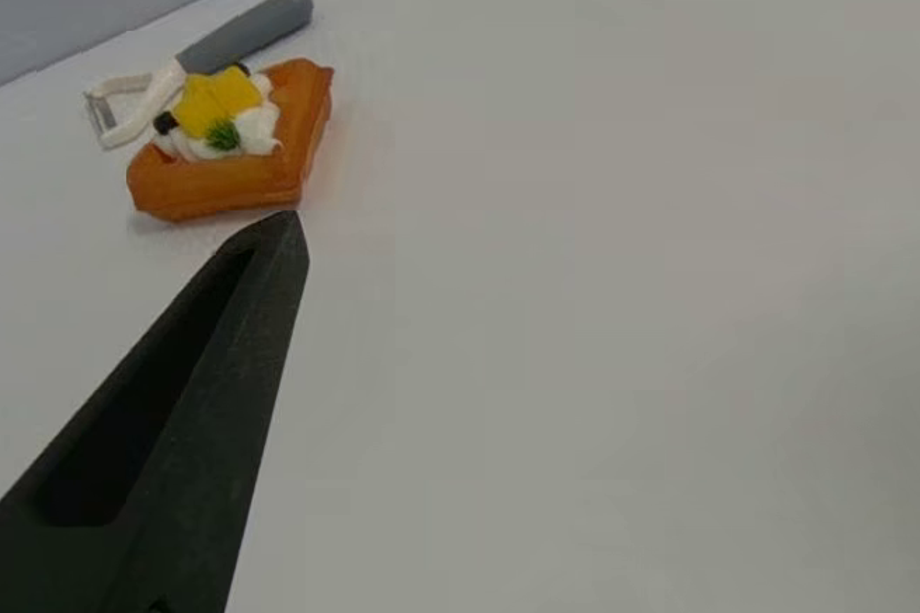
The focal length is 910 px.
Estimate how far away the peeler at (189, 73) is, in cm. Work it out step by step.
Actual span ~ 14.2 cm
Endpoints: (93, 123), (310, 12)
Span in pixels = sqrt((310 - 93)**2 + (123 - 12)**2) = 244 px
Distance from the camera = focal length * actual span / span in pixels = 910 * 14.2 / 244 = 53.0 cm
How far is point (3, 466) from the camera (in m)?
0.367
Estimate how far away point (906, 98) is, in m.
0.396
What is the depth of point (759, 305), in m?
0.341
